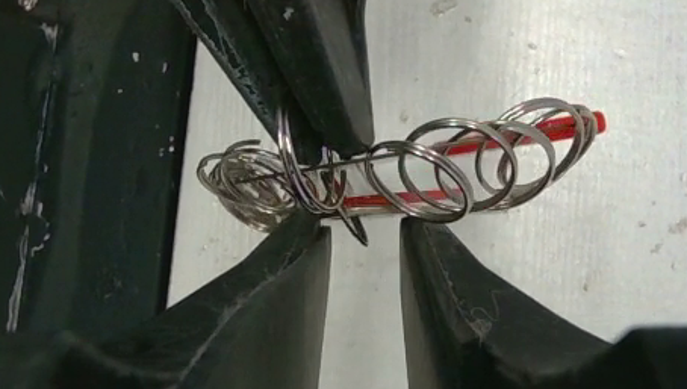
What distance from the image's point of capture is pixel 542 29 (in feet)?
0.90

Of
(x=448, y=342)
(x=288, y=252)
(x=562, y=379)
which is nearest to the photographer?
(x=562, y=379)

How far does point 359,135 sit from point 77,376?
83 millimetres

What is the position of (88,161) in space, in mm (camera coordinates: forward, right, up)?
(297, -113, 15)

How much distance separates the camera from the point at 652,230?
10.33 inches

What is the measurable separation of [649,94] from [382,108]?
11.2 centimetres

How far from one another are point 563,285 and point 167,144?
180 mm

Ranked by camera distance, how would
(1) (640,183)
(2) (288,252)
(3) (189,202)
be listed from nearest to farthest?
1. (2) (288,252)
2. (1) (640,183)
3. (3) (189,202)

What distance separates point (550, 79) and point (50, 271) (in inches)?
9.11

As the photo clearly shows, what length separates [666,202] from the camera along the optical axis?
262 millimetres

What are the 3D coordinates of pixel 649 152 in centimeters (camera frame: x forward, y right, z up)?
(26.4, 12.7, 1.7)

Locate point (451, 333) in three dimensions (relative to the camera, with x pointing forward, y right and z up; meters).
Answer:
(0.090, 0.015, -0.019)

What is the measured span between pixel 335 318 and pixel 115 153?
0.12m

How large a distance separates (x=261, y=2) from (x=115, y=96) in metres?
0.21

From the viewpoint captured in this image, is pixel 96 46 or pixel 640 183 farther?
pixel 96 46

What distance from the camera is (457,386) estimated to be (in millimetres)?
87

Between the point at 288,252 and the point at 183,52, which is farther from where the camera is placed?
the point at 183,52

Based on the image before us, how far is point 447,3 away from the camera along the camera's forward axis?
279 mm

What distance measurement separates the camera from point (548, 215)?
10.57 inches

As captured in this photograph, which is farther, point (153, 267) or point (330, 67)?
point (153, 267)

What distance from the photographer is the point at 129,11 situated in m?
0.30

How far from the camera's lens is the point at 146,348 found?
0.07 metres

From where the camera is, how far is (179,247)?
0.950 feet
